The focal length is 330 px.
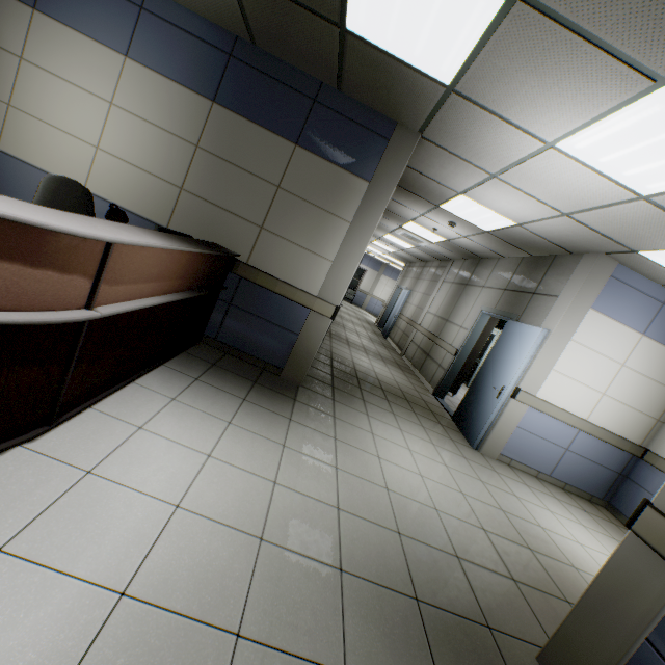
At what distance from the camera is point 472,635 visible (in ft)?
6.29

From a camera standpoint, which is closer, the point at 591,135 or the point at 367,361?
the point at 591,135

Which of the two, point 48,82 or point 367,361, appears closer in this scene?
point 48,82

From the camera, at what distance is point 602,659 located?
1.68 m

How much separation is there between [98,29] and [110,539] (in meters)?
4.85

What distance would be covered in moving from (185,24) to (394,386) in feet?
19.6

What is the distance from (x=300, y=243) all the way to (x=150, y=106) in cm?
220

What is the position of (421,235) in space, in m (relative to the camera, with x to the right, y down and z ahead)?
(2.31, -2.53, 8.66)

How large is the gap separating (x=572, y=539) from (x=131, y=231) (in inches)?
202

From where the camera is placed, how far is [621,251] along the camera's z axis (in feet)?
13.9

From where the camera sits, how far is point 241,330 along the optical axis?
4184mm

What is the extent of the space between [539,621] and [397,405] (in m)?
3.27

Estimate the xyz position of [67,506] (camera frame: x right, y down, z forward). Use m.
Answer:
(-1.25, 0.82, 1.57)

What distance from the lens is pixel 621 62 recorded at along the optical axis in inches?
75.3

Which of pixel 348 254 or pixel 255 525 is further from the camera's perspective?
pixel 348 254

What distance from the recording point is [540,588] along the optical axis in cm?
261

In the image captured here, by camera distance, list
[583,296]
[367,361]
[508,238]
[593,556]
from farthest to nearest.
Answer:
[367,361], [508,238], [583,296], [593,556]

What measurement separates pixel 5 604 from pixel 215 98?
4340 mm

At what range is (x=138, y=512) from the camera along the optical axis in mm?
1697

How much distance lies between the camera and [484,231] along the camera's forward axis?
5.95 meters

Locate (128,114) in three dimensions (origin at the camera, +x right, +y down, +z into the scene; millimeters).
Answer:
(-2266, -2415, 3689)

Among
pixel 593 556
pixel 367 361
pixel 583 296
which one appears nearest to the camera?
pixel 593 556

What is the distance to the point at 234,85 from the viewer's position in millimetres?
3650
